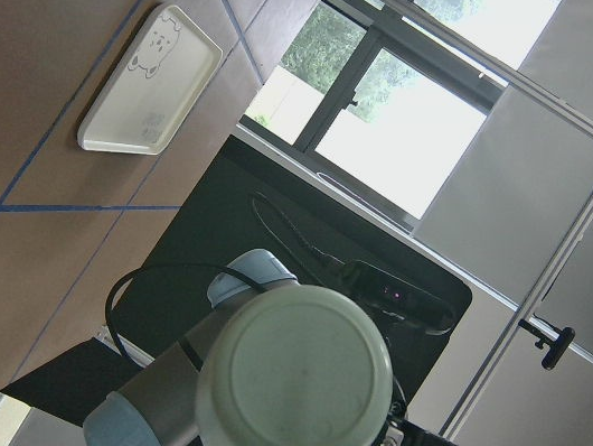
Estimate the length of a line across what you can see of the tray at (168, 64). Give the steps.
Actual span ≈ 22.3 cm
Opposite edges: (113, 151), (194, 24)
Apparent span = √((194 - 113)² + (151 - 24)²) = 151 px
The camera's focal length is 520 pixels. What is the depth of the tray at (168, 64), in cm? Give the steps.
Depth = focal length · actual span / apparent span = 520 · 22.3 / 151 = 76.8 cm
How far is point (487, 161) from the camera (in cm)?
260.6
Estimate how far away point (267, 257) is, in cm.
58.9
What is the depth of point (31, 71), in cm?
50.7
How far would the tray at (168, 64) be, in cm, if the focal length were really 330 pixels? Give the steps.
Depth = focal length · actual span / apparent span = 330 · 22.3 / 151 = 48.7 cm
